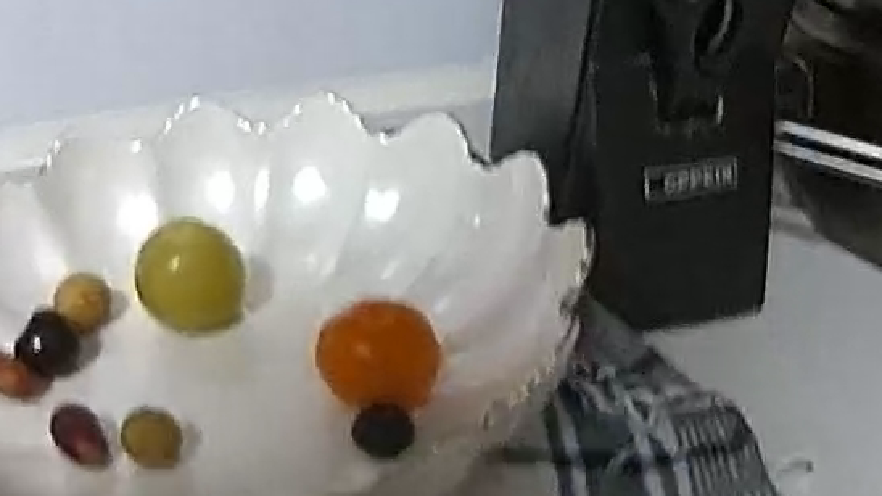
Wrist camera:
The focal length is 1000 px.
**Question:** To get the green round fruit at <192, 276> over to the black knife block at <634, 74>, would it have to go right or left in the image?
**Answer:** Right

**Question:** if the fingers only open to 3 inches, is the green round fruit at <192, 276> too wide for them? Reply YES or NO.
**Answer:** NO

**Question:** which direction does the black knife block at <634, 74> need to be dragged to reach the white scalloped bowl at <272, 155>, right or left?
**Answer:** Left

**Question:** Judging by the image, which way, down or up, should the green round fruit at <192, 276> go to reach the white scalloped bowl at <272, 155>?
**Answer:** Up

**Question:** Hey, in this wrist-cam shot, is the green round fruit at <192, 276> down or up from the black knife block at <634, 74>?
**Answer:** Down

